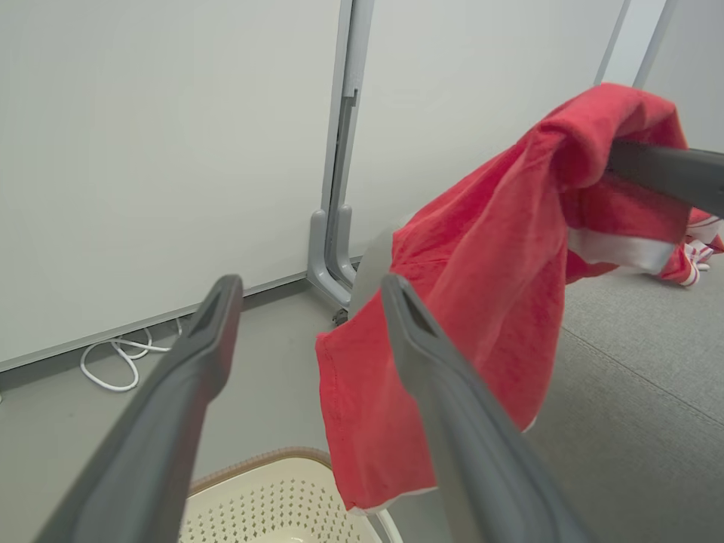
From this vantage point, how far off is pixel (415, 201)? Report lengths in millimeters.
about 1062 millimeters
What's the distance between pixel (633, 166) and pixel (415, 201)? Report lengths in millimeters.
about 907 millimeters
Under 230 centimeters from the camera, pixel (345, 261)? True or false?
true
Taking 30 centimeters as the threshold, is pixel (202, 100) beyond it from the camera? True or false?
true
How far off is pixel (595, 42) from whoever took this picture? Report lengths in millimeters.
about 1227 millimeters
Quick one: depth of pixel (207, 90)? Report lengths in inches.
about 22.4 inches
